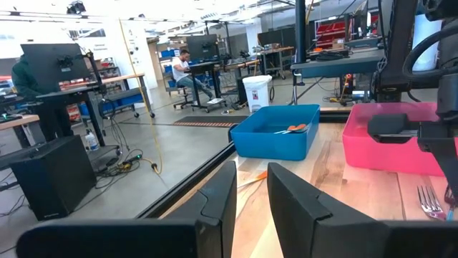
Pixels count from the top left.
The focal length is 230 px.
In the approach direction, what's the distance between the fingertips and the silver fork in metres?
Roughly 0.182 meters

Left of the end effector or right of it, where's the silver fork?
Right

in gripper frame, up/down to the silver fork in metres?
0.158 meters down

